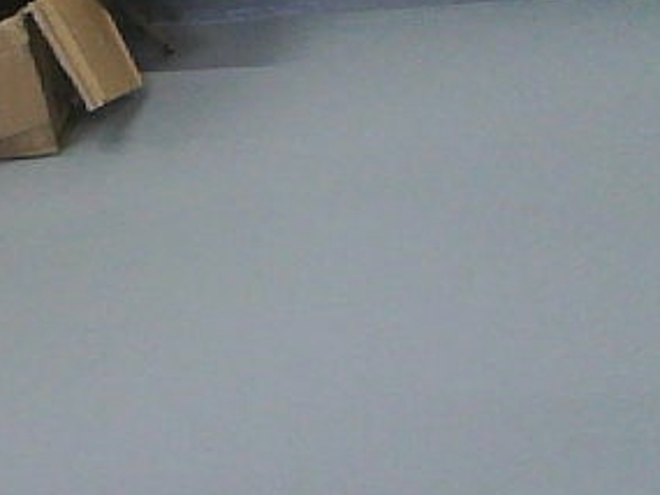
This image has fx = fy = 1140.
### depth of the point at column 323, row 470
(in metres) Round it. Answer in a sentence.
I'd say 1.4 metres.

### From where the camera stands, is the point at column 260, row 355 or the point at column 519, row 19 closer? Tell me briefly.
Looks like the point at column 260, row 355.

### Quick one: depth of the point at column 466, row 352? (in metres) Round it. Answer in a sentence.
It's 1.6 metres away.

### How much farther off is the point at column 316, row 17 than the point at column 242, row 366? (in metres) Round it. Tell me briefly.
Close to 1.0 metres.

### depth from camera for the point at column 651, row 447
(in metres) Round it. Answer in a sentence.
The depth is 1.4 metres.

